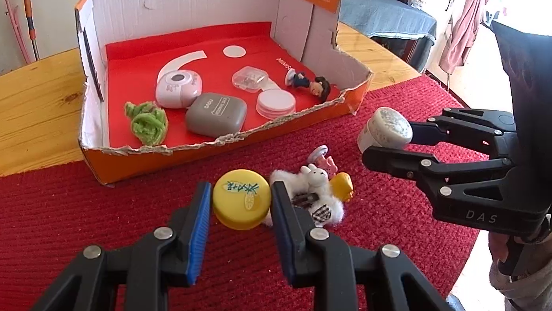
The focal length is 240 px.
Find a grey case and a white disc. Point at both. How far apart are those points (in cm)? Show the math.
Grey case: pixel (215, 115), depth ≈ 20.1 cm
White disc: pixel (276, 102), depth ≈ 23.7 cm
Difference across the image ≈ 5.9 cm
Depth difference = 23.7 - 20.1 = 3.6 cm
Straight-line distance = √(difference across the image² + depth difference²) = √(5.9² + 3.6²) = 6.9 cm
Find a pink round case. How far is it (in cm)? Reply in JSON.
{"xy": [176, 88], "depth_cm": 22.4}
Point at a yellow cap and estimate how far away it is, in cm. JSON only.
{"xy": [242, 204], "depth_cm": 11.4}
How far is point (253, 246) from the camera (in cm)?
15.0
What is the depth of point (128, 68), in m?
0.289
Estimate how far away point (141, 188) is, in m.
0.172
